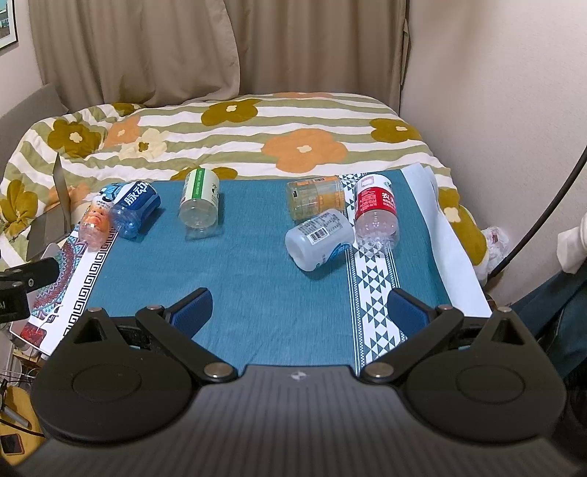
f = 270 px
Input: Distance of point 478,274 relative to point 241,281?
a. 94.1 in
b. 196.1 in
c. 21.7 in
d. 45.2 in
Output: c
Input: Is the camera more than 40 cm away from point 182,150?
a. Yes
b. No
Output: a
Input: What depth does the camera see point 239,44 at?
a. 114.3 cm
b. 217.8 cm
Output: a
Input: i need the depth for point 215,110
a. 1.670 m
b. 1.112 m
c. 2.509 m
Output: b
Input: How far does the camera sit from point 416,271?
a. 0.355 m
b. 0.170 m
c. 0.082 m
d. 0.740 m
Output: a
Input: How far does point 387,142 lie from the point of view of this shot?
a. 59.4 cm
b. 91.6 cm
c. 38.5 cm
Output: b
